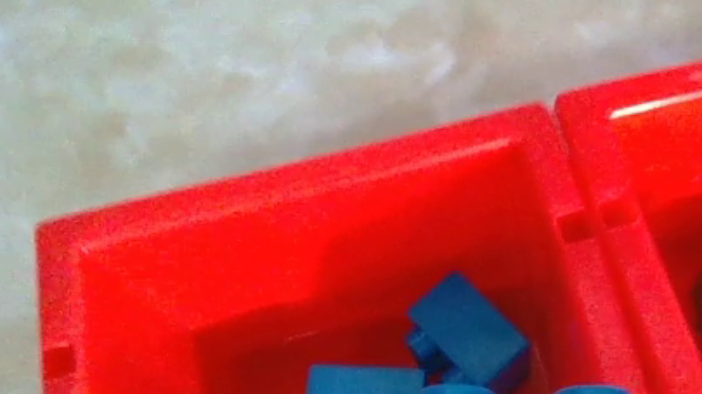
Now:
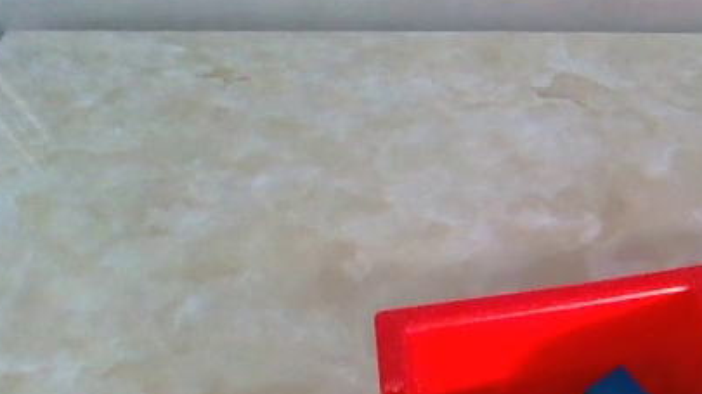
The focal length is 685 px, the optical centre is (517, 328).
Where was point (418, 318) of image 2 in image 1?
[101, 227]
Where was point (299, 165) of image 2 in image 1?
[45, 9]
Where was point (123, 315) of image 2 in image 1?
out of view
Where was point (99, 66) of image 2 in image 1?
out of view
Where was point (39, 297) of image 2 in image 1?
out of view
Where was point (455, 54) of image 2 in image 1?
out of view
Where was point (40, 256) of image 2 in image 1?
out of view
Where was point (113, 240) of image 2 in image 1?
out of view
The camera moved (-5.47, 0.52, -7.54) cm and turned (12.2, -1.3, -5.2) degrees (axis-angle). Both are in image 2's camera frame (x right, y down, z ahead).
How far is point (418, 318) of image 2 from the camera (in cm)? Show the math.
Same point in image 1: (101, 227)
Lens distortion: small
Without the rotation = (101, 227) rotated by (-12.2, 1.3, 5.2) degrees = (132, 338)
Shift in x = 132 - 418 = -286 px
Pixels from centre = 132 - 517 = -385 px
Depth = (focal length * move right - pixels from centre * move ahead) / shift = (685 * (-5.47) - (-385) * (-7.54)) / (-286) = (-3746.95 - 2902.9) / (-286) = -6649.85 / (-286) = 23.3 cm
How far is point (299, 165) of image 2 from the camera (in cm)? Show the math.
Same point in image 1: (45, 9)
Lens distortion: too large to triangulate
Estimated depth ≈ 37.6 cm
